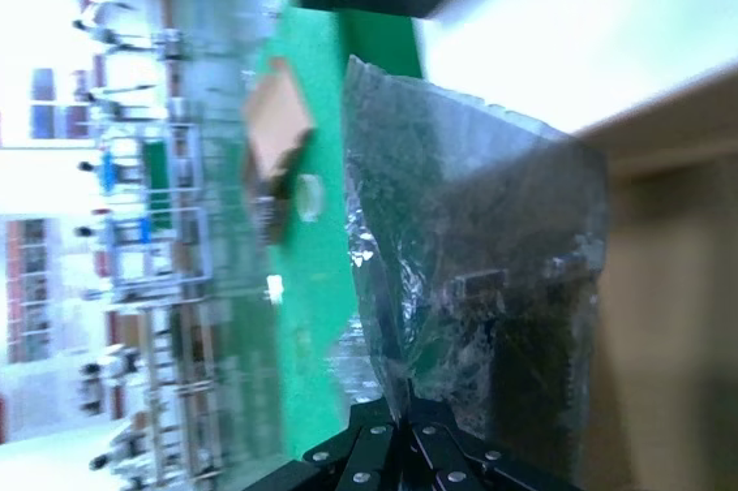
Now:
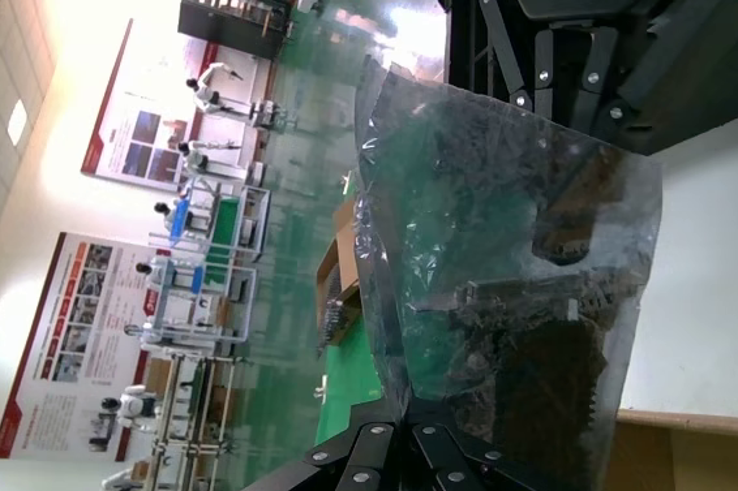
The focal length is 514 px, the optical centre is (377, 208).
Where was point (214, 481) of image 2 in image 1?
[215, 412]
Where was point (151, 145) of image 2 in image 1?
[54, 102]
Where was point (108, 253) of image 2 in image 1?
[41, 225]
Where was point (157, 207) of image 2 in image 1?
[80, 167]
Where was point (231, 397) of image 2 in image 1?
[209, 334]
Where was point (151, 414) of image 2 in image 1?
[135, 369]
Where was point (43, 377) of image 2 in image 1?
[14, 361]
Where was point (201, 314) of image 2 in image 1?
[158, 263]
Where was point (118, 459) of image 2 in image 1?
[114, 416]
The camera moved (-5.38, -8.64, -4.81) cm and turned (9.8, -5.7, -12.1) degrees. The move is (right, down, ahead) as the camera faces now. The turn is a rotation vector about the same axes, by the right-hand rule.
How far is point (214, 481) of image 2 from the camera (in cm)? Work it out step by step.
Match in image 1: (215, 412)
Lens distortion: small
Corrected for the turn = (215, 412) rotated by (-9.8, 5.7, 12.1) degrees = (209, 476)
Disparity in x = 209 − 214 = -5 px, too small to triangulate
Depth ≈ 603.0 cm
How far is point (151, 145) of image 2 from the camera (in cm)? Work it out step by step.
Match in image 1: (54, 102)
Lens distortion: small
Corrected for the turn = (54, 102) rotated by (-9.8, 5.7, 12.1) degrees = (147, 139)
Disparity in y = 139 − 145 = -6 px, too small to triangulate
Depth ≈ 730.0 cm
